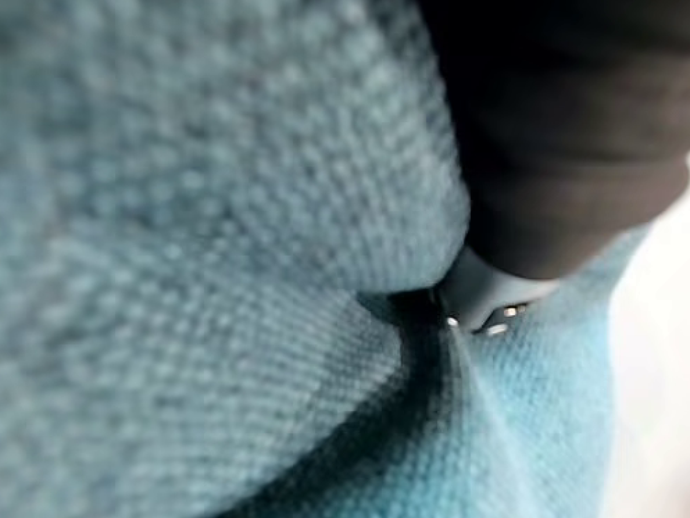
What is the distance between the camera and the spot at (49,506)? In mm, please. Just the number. 58
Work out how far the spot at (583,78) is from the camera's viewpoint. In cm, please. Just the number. 5.3
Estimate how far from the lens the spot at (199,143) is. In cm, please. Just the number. 5.7
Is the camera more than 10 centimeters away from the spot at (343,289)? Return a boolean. False
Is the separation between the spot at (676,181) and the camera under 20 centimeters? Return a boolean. True
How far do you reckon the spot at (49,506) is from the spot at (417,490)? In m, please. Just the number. 0.052
